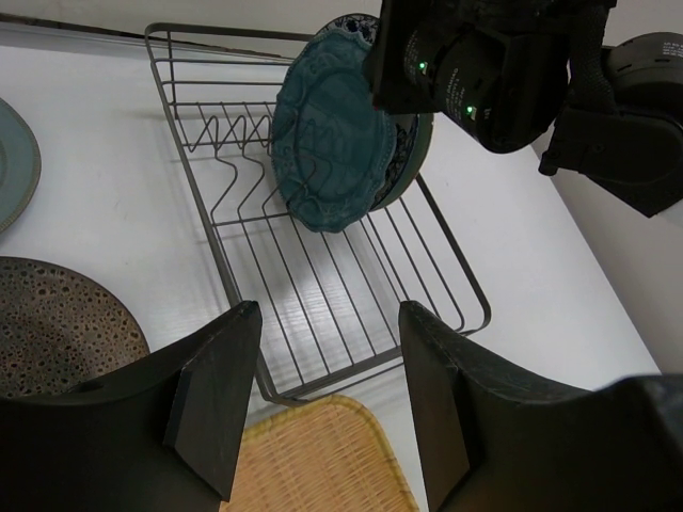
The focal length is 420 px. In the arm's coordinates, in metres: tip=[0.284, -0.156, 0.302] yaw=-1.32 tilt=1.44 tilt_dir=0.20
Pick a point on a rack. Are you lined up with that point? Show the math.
Rack: pixel (311, 289)
Where the gripper would land if lowered straight down: (214, 430)
Gap right in the picture ≈ 0.085 m
Gap up in the picture ≈ 0.159 m
Picture right, in the arm's axes = (cos(yaw), sin(yaw)) = (cos(-1.32), sin(-1.32)) = (0.248, -0.969)
Picture up, in the arm's axes = (-sin(yaw), cos(yaw)) = (0.969, 0.248)
Move = gap right · picture right + gap up · picture up = 0.085 · (0.248, -0.969) + 0.159 · (0.969, 0.248) = (0.175, -0.043) m
Goal = tip + move = (0.284, -0.156) + (0.175, -0.043) = (0.459, -0.199) m
Distance to move = √(0.175² + (-0.043)²) = 0.180 m
Lined up (within 0.02 m)? 0.180 ≥ 0.02, so no
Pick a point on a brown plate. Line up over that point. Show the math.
Brown plate: pixel (53, 321)
Where the gripper would land if lowered straight down: (214, 430)
Gap right in the picture ≈ -0.150 m
Gap up in the picture ≈ 0.078 m
Picture right, in the arm's axes = (cos(yaw), sin(yaw)) = (cos(-1.32), sin(-1.32)) = (0.248, -0.969)
Picture up, in the arm's axes = (-sin(yaw), cos(yaw)) = (0.969, 0.248)
Move = gap right · picture right + gap up · picture up = -0.150 · (0.248, -0.969) + 0.078 · (0.969, 0.248) = (0.038, 0.165) m
Goal = tip + move = (0.284, -0.156) + (0.038, 0.165) = (0.322, 0.009) m
Distance to move = √(0.038² + 0.165²) = 0.169 m
Lined up to begin with (within 0.02 m)? 0.169 ≥ 0.02, so no
